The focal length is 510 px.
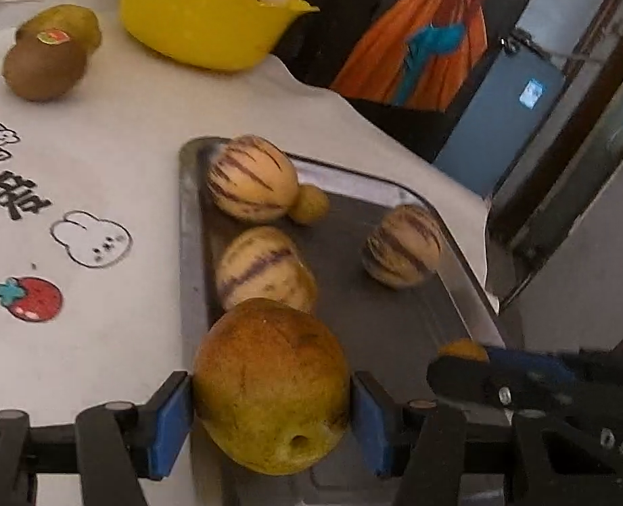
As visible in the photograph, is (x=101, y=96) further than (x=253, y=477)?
Yes

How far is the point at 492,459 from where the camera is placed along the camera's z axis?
0.298ft

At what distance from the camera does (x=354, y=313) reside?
27.9cm

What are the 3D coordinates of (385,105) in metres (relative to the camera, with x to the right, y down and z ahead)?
(0.171, -0.335, 1.105)

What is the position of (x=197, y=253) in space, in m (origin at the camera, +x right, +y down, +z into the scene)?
(-0.055, 0.000, 0.241)

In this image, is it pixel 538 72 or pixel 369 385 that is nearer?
pixel 369 385

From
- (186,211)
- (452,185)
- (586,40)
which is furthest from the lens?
(586,40)

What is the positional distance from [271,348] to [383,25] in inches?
35.14

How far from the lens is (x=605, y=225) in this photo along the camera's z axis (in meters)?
1.323

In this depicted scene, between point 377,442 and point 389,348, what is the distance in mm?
163

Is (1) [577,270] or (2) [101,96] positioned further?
(1) [577,270]

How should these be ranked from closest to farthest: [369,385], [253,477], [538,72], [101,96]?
[369,385] < [253,477] < [101,96] < [538,72]

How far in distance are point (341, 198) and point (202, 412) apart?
0.259 m

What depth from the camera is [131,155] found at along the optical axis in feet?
0.991

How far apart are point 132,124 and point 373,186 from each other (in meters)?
0.188

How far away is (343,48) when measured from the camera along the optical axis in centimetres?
85.7

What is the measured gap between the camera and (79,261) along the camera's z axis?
0.708ft

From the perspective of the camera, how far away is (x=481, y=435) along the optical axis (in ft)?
0.307

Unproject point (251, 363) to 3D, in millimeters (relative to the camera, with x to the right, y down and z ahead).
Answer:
(-16, 29, 131)

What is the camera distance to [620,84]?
1.897m

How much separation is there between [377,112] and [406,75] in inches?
4.33

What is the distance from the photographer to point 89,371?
17.6cm

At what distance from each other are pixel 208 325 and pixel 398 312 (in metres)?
0.132
